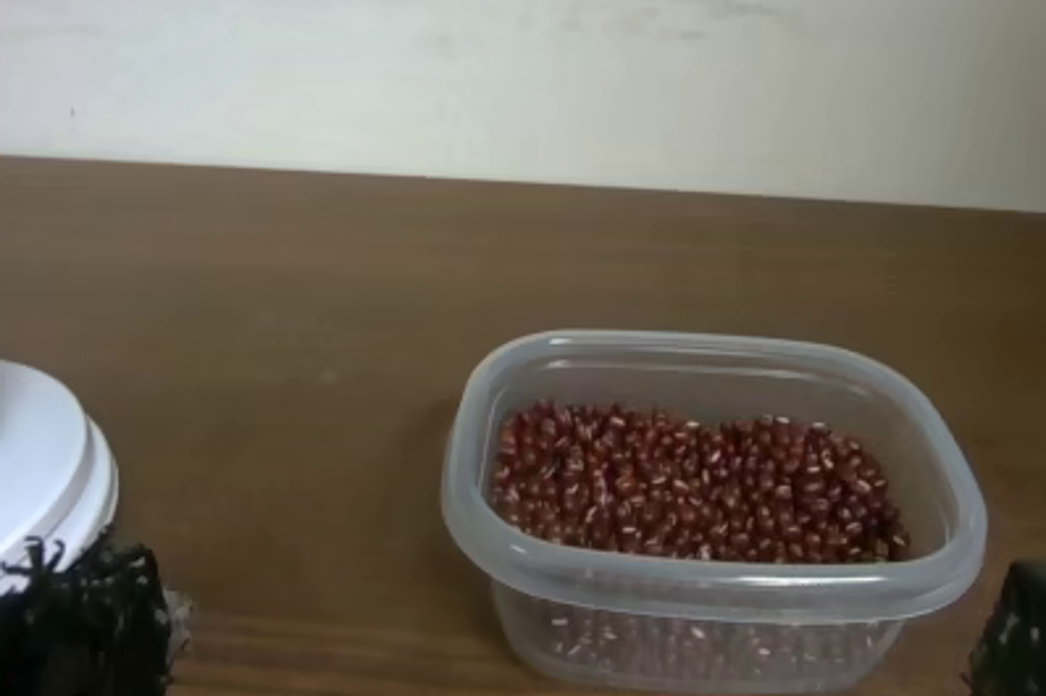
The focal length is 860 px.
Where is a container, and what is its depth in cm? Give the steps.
Position in the image: (642, 623)
Endpoints: (442, 502), (985, 526)
Size in pixels = √((985 − 442)² + (526 − 502)²) = 544 px
True size ≈ 15.5 cm
Depth = focal length × true size / size in pixels = 860 × 15.5 / 544 = 24.5 cm
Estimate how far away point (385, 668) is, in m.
0.273
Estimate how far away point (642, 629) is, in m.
0.243
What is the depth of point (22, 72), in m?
0.587
